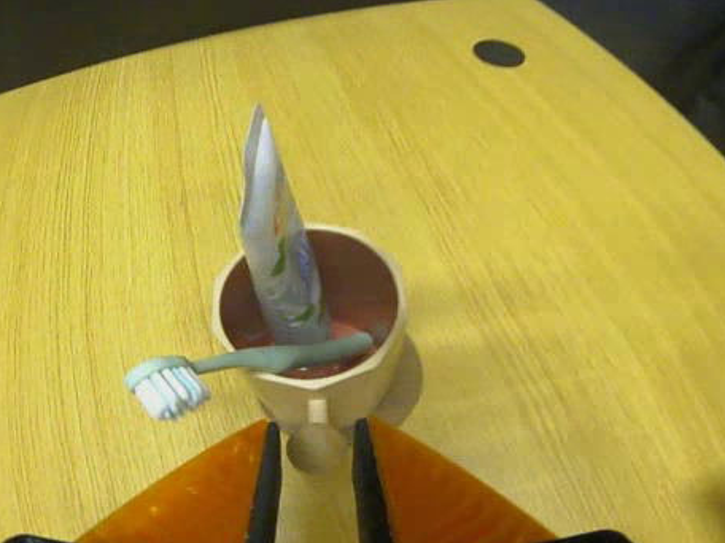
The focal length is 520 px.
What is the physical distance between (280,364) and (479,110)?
34.1 centimetres

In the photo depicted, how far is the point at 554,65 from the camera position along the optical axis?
463mm

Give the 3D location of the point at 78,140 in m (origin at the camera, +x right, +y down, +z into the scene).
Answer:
(-0.257, -0.132, 0.396)

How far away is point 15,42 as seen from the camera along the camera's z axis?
0.389 meters

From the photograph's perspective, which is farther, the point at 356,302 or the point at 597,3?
the point at 597,3

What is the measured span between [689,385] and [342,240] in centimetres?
24.9

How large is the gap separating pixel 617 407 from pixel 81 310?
0.341 meters

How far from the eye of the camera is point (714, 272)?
0.315 m

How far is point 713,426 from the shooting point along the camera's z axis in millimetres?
251

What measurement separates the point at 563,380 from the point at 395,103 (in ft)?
0.949

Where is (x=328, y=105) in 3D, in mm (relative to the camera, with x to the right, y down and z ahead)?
(-28, -161, 413)

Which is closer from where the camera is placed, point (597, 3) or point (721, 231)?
point (721, 231)

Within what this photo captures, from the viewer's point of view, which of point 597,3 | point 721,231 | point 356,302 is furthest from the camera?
point 597,3

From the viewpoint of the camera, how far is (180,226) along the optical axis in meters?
0.340

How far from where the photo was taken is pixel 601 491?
236 millimetres

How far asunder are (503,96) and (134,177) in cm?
33.2

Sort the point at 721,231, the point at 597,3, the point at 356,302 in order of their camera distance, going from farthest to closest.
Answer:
the point at 597,3 > the point at 721,231 > the point at 356,302

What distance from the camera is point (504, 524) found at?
3.69 inches

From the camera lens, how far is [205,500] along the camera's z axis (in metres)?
0.104

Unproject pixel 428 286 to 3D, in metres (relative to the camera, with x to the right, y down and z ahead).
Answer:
(0.041, 0.011, 0.313)

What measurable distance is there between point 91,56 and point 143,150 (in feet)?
0.645

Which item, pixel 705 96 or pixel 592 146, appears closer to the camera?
pixel 592 146

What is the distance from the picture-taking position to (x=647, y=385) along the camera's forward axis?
27.1 cm
